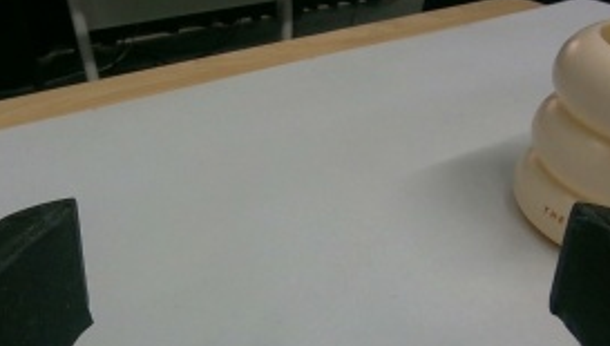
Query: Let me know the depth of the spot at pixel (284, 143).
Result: 33.8 centimetres
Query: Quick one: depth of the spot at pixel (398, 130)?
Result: 35.8 centimetres
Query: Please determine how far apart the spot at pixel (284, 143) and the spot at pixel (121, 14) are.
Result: 153.3 centimetres
